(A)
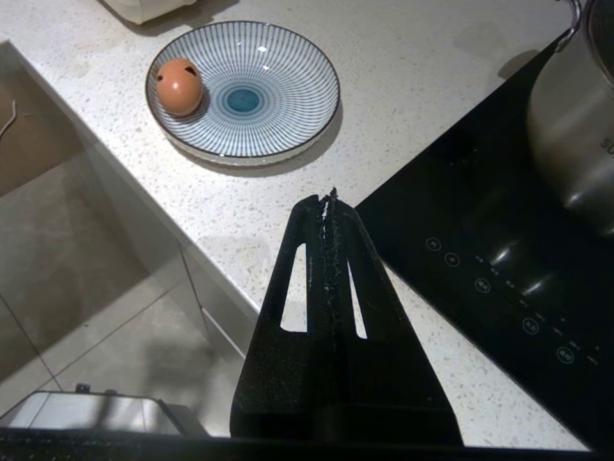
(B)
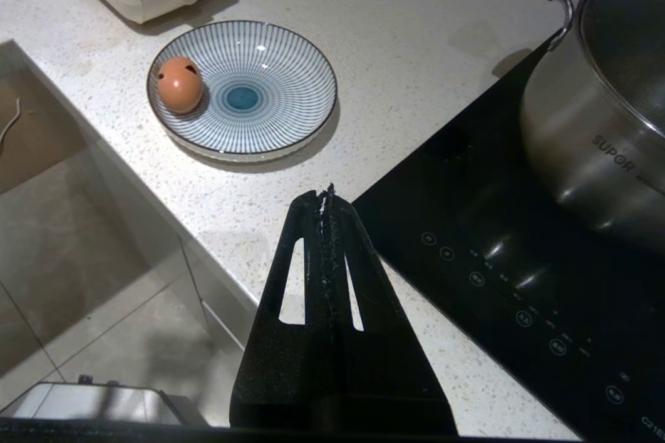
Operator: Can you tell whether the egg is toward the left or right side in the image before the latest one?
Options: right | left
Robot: left
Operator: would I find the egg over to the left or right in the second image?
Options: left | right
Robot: left
